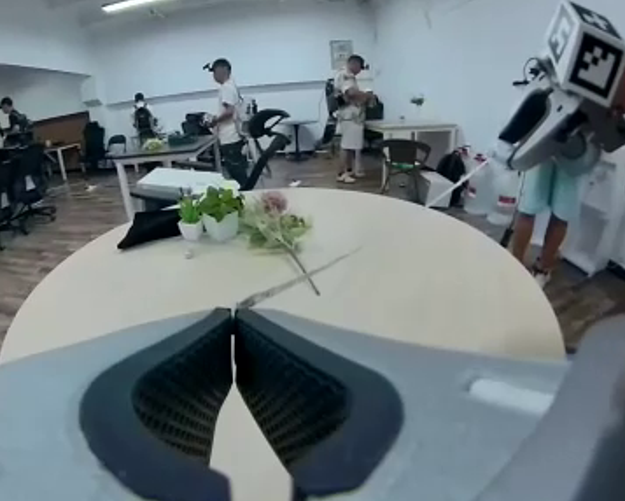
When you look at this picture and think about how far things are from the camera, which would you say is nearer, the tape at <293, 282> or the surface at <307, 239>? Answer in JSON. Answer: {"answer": "tape at <293, 282>"}
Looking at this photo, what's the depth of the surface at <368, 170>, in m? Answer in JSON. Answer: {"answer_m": 4.024}
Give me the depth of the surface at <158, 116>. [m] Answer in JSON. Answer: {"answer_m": 4.065}
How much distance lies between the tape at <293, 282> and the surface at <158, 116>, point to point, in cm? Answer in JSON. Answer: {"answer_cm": 528.6}
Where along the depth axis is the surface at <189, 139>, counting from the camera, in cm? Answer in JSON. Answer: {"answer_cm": 235.8}
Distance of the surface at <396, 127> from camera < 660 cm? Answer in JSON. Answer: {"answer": true}
